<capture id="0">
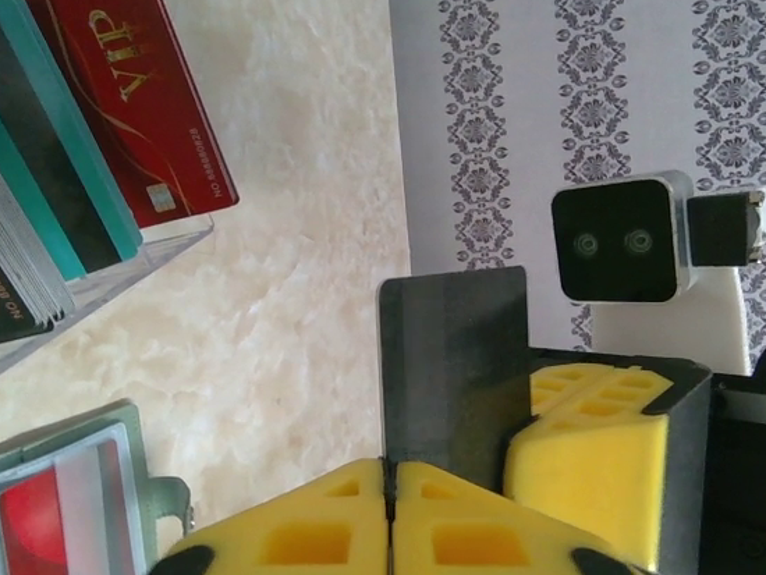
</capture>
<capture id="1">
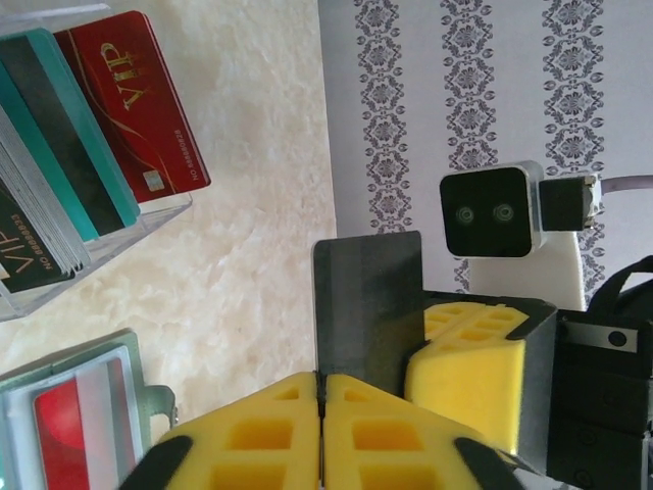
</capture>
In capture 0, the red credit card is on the left.
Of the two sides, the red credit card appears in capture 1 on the left.
